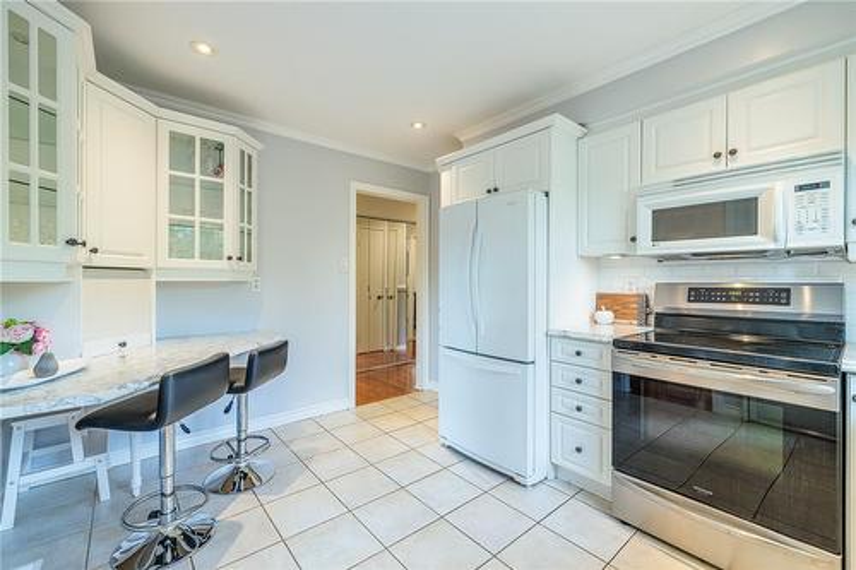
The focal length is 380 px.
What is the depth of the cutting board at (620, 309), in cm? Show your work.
Edge pixels: (595, 306), (650, 309)
Real size ~ 34.9 cm
Apparent size = sqrt((650 - 595)**2 + (309 - 306)**2) = 55 px
Distance = focal length * real size / apparent size = 380 * 34.9 / 55 = 241.1 cm
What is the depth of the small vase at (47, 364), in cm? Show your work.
Edge pixels: (32, 368), (59, 368)
Real size ~ 11.2 cm
Apparent size = 59 - 32 = 27 px
Distance = focal length * real size / apparent size = 380 * 11.2 / 27 = 157.6 cm
